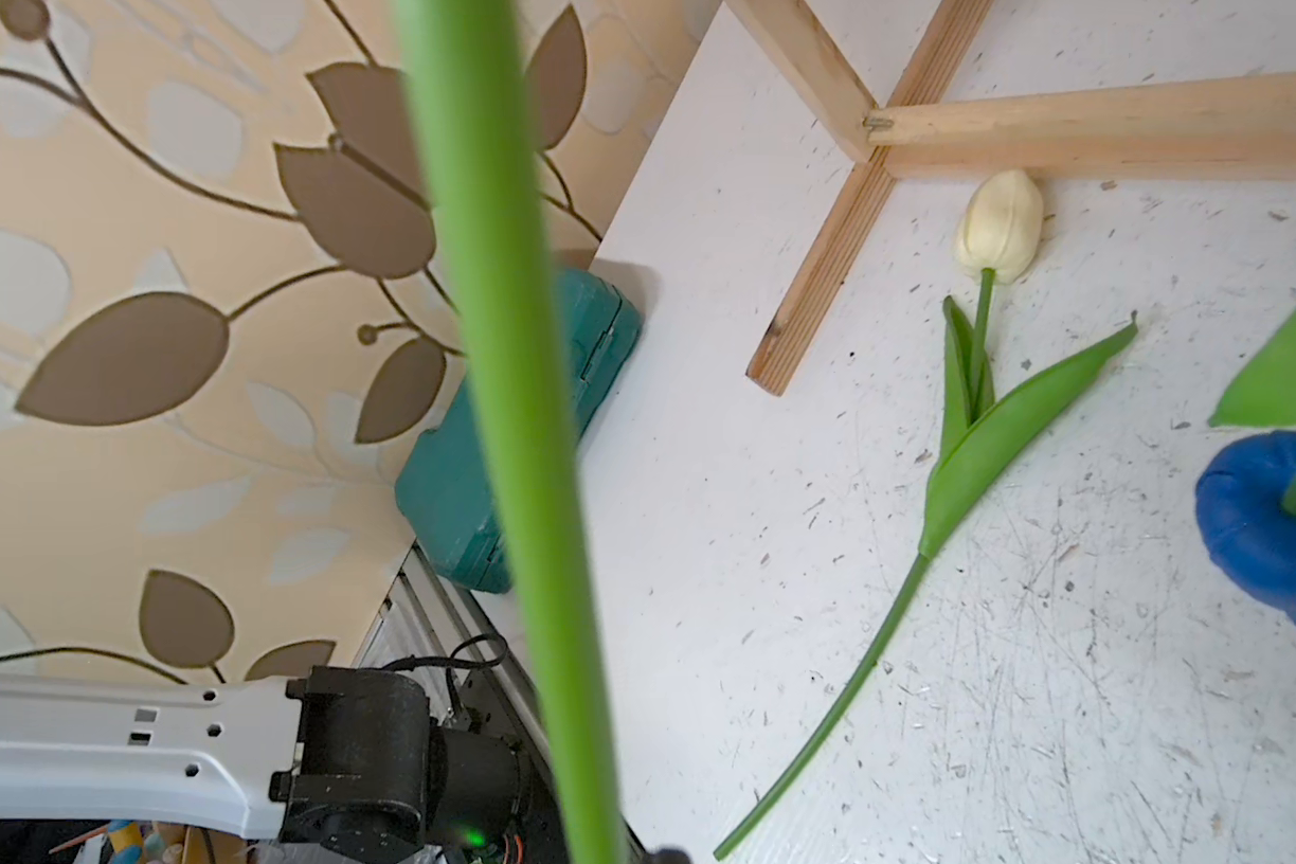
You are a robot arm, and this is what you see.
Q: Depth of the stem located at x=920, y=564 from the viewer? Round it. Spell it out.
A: Twelve inches
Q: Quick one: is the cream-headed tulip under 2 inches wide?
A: Yep
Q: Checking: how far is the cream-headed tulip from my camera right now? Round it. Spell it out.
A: Twelve inches
